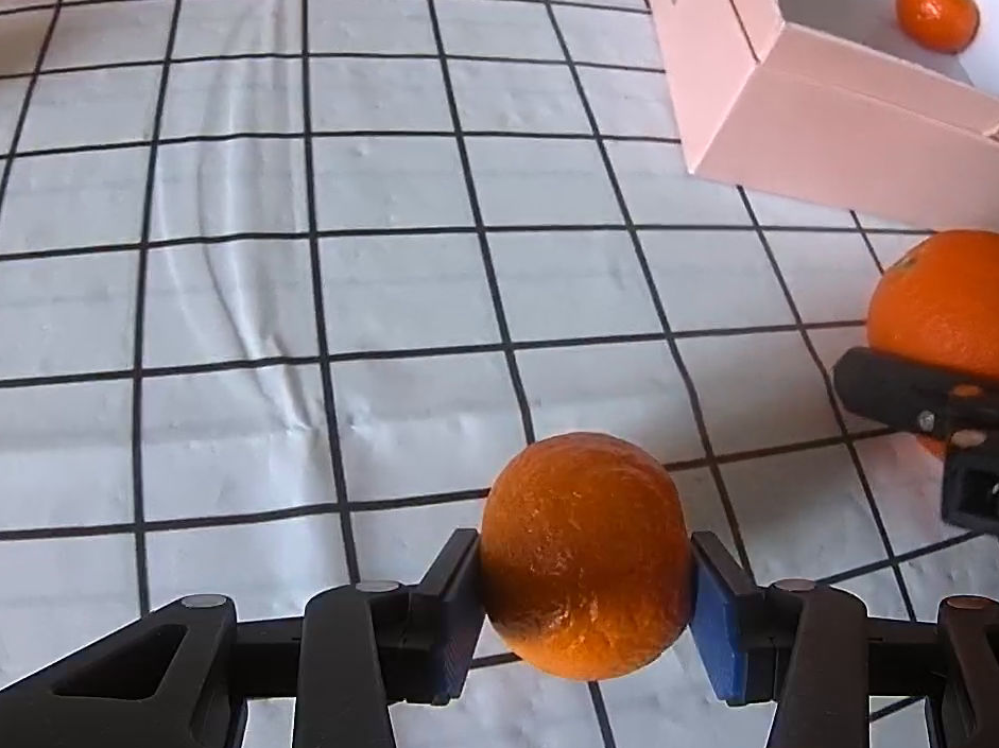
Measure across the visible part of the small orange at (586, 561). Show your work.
Real size ≈ 4.3 cm
Edge pixels: (571, 433), (601, 680)
Apparent size = sqrt((601 - 571)^2 + (680 - 433)^2) = 249 px
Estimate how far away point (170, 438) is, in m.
0.165
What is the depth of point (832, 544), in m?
0.203
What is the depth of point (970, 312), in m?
0.186
